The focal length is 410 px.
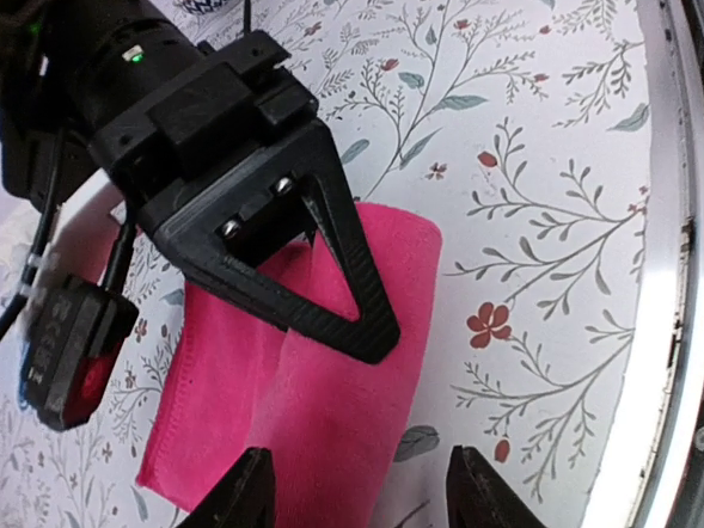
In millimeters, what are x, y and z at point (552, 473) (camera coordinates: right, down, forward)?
(70, 74, 118)

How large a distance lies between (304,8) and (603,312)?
0.364m

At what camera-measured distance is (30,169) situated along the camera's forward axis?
0.529 ft

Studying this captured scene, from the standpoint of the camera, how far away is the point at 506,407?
5.37 inches

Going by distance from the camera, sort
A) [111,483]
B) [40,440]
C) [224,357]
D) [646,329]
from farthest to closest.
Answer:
1. [40,440]
2. [111,483]
3. [224,357]
4. [646,329]

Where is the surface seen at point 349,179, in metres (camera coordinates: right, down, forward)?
(-0.001, -0.045, 0.217)

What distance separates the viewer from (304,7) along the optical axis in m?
0.342

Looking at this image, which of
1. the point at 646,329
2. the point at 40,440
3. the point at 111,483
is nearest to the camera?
the point at 646,329

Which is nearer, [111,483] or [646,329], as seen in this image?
[646,329]

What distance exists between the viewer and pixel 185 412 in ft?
0.607

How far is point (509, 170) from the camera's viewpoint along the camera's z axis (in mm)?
174

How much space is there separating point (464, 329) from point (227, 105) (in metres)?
0.118

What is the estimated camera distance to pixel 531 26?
7.94 inches

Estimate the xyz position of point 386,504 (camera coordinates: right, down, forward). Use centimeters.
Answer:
(1.3, 9.5, 14.1)

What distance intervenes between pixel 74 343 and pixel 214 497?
76mm

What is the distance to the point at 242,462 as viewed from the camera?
0.083 meters

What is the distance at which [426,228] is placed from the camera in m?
0.153

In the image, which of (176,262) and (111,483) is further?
(111,483)

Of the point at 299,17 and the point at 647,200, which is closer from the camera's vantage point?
the point at 647,200

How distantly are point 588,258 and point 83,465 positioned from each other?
351 mm

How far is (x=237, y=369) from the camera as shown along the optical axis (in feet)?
0.617

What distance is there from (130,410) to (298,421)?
180 millimetres

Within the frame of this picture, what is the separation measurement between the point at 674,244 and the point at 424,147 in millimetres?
129
